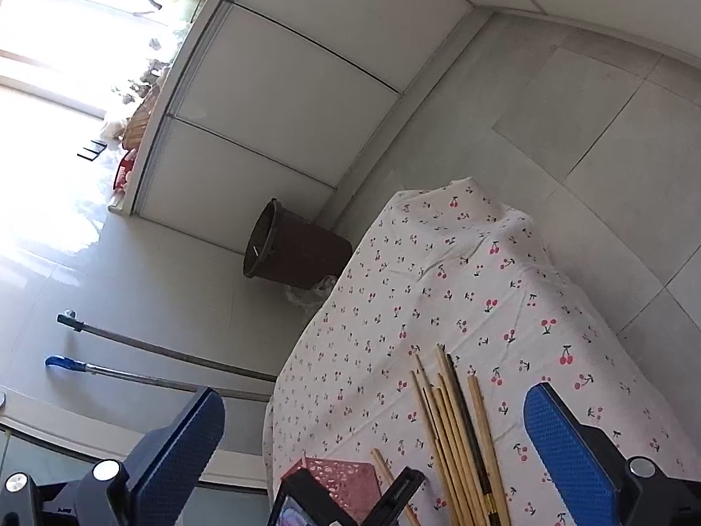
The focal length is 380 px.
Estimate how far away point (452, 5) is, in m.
0.915
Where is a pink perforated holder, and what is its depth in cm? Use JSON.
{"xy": [349, 481], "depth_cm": 40.1}
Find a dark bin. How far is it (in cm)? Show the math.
Pixel: (292, 251)
Edges: (279, 282), (313, 223)
Apparent size = sqrt((313 - 279)^2 + (282 - 223)^2) = 68 px
True size ≈ 21.1 cm
Depth = focal length * true size / apparent size = 380 * 21.1 / 68 = 117.9 cm
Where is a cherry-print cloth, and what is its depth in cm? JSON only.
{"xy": [450, 267], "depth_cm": 44.1}
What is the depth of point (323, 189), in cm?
128.5
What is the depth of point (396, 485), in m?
0.295
